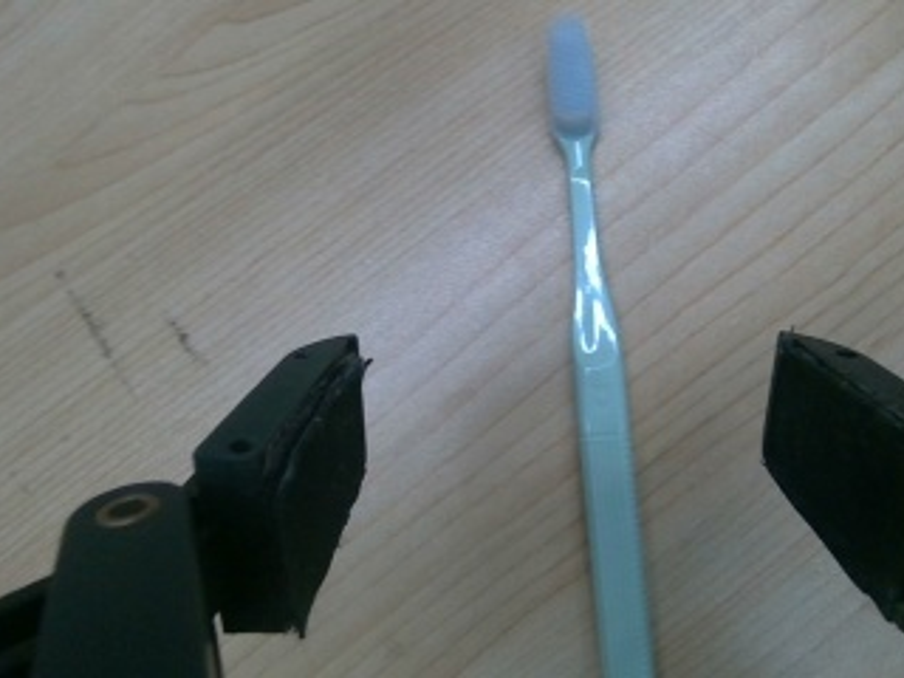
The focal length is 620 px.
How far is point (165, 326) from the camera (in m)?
0.171
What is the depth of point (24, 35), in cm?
17.8
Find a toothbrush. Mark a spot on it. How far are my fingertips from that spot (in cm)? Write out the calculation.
Where the fingertips would meet: pixel (552, 379), depth ≈ 11.4 cm
Toothbrush: pixel (600, 368), depth ≈ 15.3 cm
Ahead = object depth - fingertip depth = 15.3 - 11.4 = 3.9 cm
Right of the fingertips ≈ 1.5 cm
Down from the fingertips ≈ 0.0 cm
Straight-line distance = √(ahead² + right² + down²) = √(3.9² + 1.5² + 0.0²) = 4.2 cm
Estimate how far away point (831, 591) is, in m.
0.151
